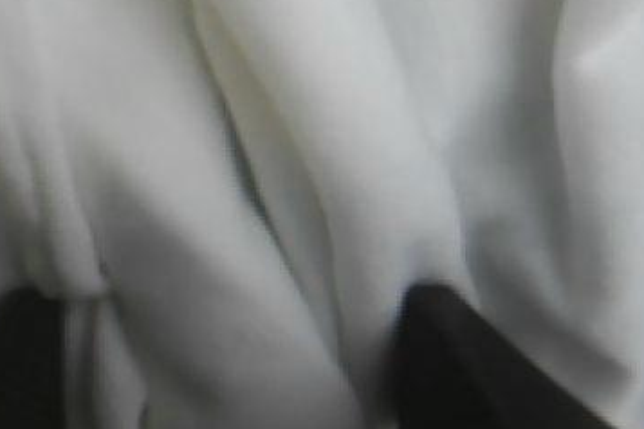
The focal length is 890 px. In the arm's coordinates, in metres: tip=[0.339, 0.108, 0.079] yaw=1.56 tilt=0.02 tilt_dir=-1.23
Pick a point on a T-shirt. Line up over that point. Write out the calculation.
T-shirt: at (237, 89)
Where the gripper would land: (240, 350)
Error right in the image ≈ 0.001 m
Error up in the image ≈ 0.038 m
Image right, in the arm's axes = (cos(yaw), sin(yaw)) = (cos(1.56), sin(1.56)) = (0.011, 1.000)
Image up, in the arm's axes = (-sin(yaw), cos(yaw)) = (-1.000, 0.011)
Move = error right × image right + error up × image up = 0.001 × (0.011, 1.000) + 0.038 × (-1.000, 0.011) = (-0.038, 0.001) m
Goal = tip + move = (0.339, 0.108) + (-0.038, 0.001) = (0.301, 0.109) m
Length of the move = √((-0.038)² + 0.001²) = 0.038 m
Lined up to begin with (within 0.02 m)? 0.038 ≥ 0.02, so no
